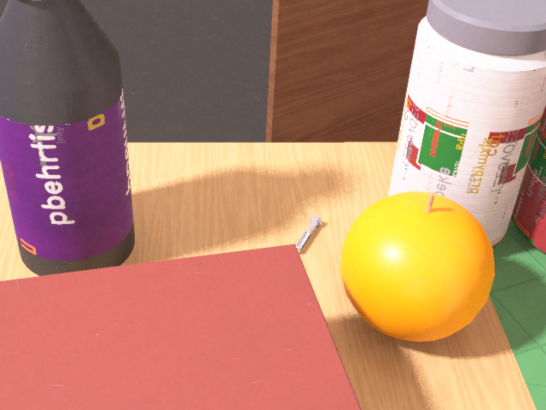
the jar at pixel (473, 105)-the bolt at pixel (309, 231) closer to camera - the jar
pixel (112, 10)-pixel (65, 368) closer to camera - pixel (65, 368)
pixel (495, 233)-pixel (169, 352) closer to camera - pixel (169, 352)
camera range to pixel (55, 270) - 39 centimeters
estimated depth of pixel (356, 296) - 35 centimeters
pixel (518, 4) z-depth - 36 centimeters
